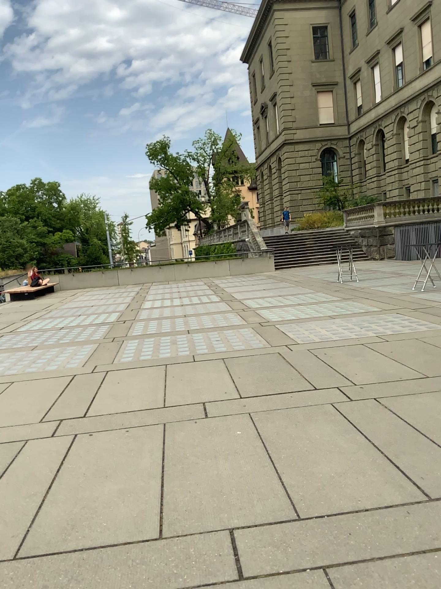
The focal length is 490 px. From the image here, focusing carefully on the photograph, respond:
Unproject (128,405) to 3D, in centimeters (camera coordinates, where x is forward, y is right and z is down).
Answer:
(474, -90, 109)

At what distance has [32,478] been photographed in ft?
10.9

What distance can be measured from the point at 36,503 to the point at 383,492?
2073 millimetres

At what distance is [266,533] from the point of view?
2504 mm

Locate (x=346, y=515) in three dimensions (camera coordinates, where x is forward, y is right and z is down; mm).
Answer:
(2602, 668, 1184)

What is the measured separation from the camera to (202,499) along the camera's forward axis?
2887 millimetres

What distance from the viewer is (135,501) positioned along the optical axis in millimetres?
2926

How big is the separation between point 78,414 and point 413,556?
322 cm

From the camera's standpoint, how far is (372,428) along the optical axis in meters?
3.73

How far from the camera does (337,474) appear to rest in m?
3.06

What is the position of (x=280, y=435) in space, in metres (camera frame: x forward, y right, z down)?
(3.73, 0.45, 1.08)

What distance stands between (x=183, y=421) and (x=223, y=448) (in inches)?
28.1

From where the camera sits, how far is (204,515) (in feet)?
8.92

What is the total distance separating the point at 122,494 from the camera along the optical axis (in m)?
3.02

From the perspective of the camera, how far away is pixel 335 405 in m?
4.27
